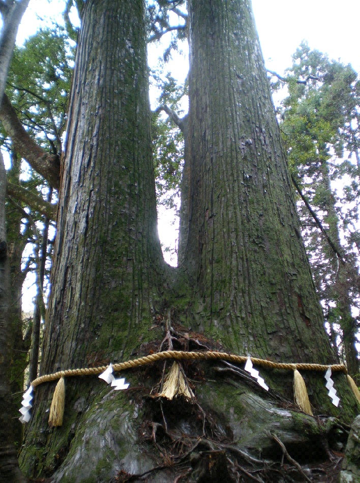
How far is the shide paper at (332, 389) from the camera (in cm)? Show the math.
Opposite edges: (327, 369), (337, 406)
Actual size ~ 20.5 cm
Size in pixels = sqrt((337 - 327)**2 + (406 - 369)**2) = 38 px
Focal length ~ 350 px
Depth = focal length * actual size / size in pixels = 350 * 20.5 / 38 = 188.8 cm
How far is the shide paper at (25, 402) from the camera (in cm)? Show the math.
Opposite edges: (29, 386), (25, 423)
Actual size ~ 20.3 cm
Size in pixels = sqrt((29 - 25)**2 + (423 - 386)**2) = 37 px
Depth = focal length * actual size / size in pixels = 350 * 20.3 / 37 = 192.0 cm
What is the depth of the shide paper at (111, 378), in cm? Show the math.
Opposite edges: (106, 369), (126, 388)
Actual size ~ 13.8 cm
Size in pixels = sqrt((126 - 106)**2 + (388 - 369)**2) = 28 px
Depth = focal length * actual size / size in pixels = 350 * 13.8 / 28 = 172.5 cm
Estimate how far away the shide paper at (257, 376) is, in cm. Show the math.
Opposite edges: (247, 357), (268, 391)
Actual size ~ 19.5 cm
Size in pixels = sqrt((268 - 247)**2 + (391 - 357)**2) = 40 px
Depth = focal length * actual size / size in pixels = 350 * 19.5 / 40 = 170.6 cm
